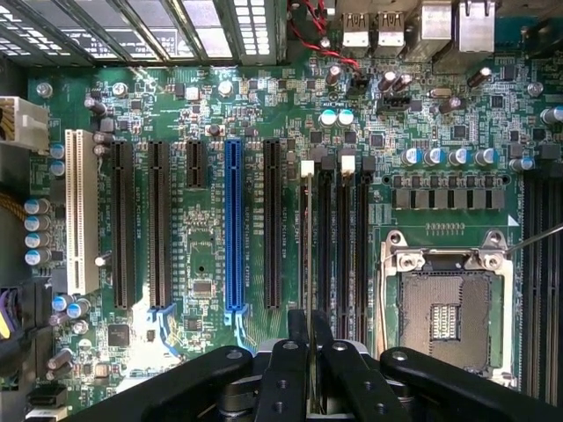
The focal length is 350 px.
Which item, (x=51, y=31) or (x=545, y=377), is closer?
(x=51, y=31)

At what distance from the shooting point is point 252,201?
191 millimetres

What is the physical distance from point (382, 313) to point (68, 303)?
169mm

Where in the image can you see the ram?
[309, 265]

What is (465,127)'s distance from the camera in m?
0.189

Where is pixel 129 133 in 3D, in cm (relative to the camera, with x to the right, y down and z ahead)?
(-8.4, -4.5, 19.1)

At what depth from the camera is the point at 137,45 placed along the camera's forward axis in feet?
0.556

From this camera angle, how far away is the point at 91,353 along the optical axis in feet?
0.634

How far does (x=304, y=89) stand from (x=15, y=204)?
16.8 centimetres

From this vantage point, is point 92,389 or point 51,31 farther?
point 92,389

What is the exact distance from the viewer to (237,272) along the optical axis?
182 millimetres

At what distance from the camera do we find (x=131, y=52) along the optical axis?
176mm

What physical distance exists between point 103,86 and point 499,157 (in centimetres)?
22.2

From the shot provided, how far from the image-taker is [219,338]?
0.193m

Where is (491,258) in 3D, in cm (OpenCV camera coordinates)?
(11.3, 2.4, 18.5)

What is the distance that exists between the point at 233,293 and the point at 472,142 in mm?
155

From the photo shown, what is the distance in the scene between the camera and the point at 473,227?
0.190 metres
